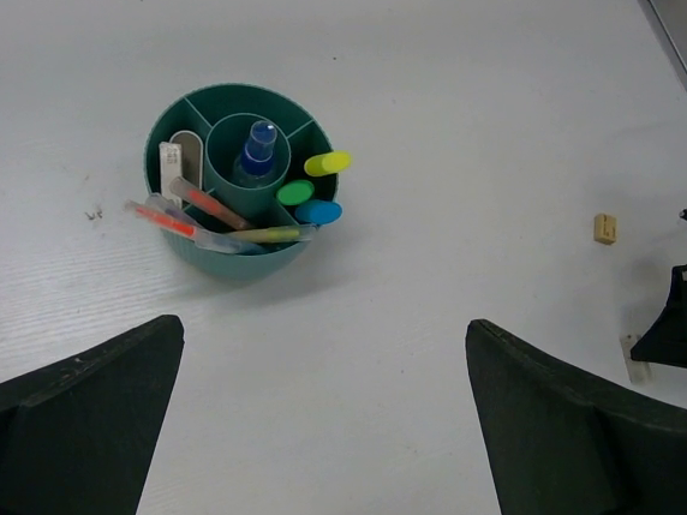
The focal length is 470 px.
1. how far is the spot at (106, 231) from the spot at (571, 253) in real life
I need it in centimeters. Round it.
It's about 50cm.
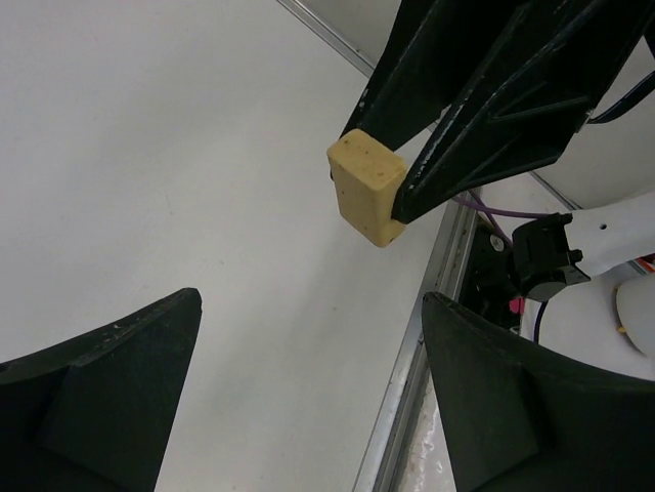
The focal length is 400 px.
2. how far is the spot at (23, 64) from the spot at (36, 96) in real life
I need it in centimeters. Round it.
It's about 4cm.
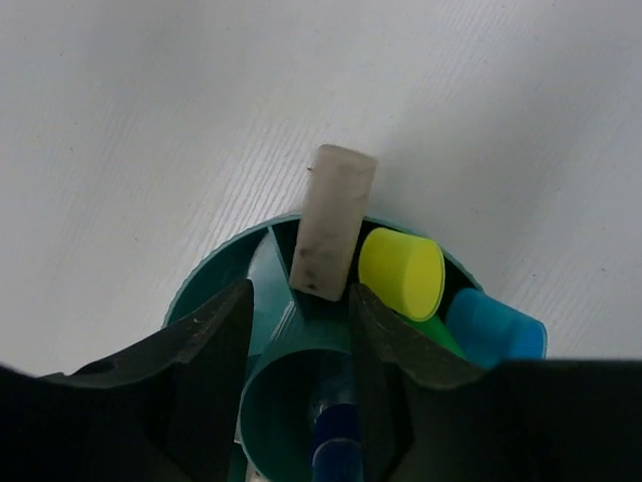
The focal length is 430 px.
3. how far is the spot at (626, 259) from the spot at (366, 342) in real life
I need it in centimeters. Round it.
It's about 22cm.
